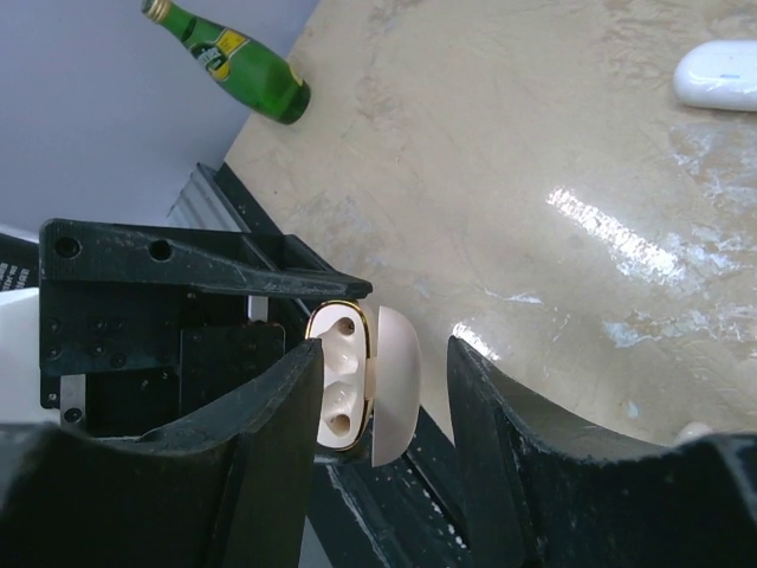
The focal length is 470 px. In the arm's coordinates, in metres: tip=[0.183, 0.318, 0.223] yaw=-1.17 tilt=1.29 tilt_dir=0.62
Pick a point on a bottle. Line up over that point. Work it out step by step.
Bottle: pixel (243, 65)
Where the gripper would land: (405, 353)
Gap right in the picture ≈ -0.262 m
Gap up in the picture ≈ 0.354 m
Picture right, in the arm's axes = (cos(yaw), sin(yaw)) = (cos(-1.17), sin(-1.17)) = (0.390, -0.921)
Picture up, in the arm's axes = (-sin(yaw), cos(yaw)) = (0.921, 0.390)
Move = gap right * picture right + gap up * picture up = -0.262 * (0.390, -0.921) + 0.354 * (0.921, 0.390) = (0.224, 0.379) m
New position = tip + move = (0.183, 0.318) + (0.224, 0.379) = (0.407, 0.697) m
Distance to move = sqrt(0.224^2 + 0.379^2) = 0.440 m
Lined up already (within 0.02 m)? 0.440 >= 0.02, so no
